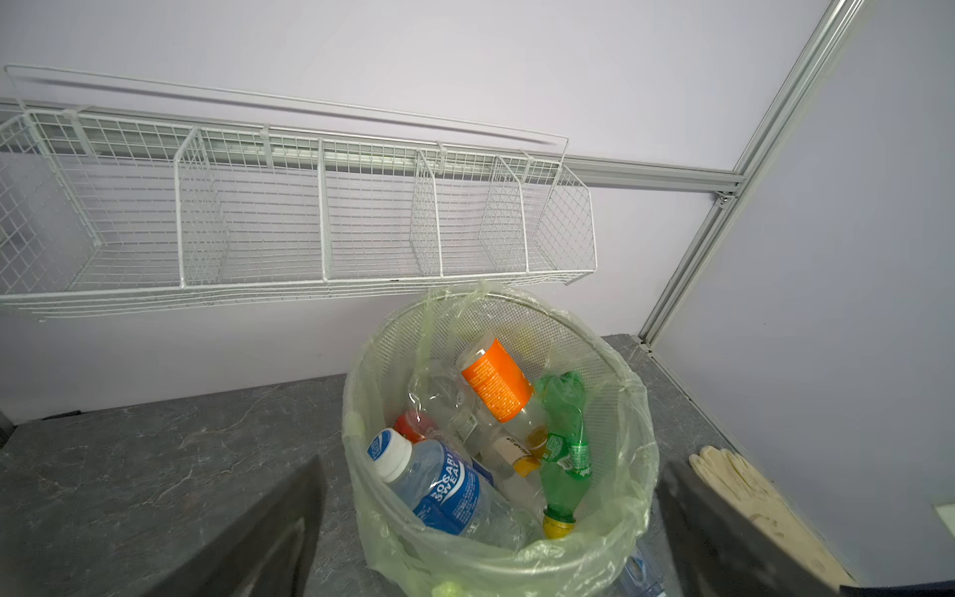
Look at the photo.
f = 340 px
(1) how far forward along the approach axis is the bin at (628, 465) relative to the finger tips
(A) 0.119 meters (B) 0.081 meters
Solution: (A) 0.119 meters
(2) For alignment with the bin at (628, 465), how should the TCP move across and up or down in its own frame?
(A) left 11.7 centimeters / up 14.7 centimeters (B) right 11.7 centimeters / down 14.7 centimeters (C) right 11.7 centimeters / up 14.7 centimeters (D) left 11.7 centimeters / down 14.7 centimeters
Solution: (B) right 11.7 centimeters / down 14.7 centimeters
